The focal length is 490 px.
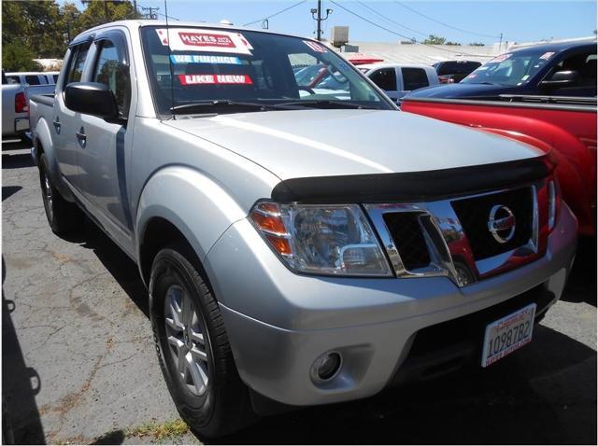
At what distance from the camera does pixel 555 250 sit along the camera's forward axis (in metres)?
2.08

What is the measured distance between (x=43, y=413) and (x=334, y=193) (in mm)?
1816

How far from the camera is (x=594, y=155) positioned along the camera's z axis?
285 centimetres

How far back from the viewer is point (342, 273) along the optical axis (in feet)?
5.19

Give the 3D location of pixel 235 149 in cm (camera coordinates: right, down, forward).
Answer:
(-24, -28, 188)

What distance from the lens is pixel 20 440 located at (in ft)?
7.17

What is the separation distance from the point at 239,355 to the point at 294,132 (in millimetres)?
953

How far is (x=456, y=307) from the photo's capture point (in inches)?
66.9

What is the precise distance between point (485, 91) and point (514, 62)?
1.22 metres

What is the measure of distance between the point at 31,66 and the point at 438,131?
3294 cm

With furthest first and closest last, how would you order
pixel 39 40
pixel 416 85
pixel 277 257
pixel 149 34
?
pixel 39 40 > pixel 416 85 > pixel 149 34 > pixel 277 257

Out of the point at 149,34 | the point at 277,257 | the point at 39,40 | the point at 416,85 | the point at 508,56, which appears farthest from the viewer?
the point at 39,40

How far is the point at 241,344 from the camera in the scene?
65.7 inches

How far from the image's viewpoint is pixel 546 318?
3.20 metres

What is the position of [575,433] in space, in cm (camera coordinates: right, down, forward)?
(122, 93, 219)

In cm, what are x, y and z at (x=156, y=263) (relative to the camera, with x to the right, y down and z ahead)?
(-64, 18, 221)

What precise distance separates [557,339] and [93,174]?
9.97ft

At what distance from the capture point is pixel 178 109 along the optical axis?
2.50 m

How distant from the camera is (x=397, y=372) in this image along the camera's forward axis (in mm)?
1709

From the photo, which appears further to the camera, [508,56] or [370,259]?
[508,56]

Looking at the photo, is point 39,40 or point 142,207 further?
point 39,40

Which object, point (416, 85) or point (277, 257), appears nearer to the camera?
point (277, 257)

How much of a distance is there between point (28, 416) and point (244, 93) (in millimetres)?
1973
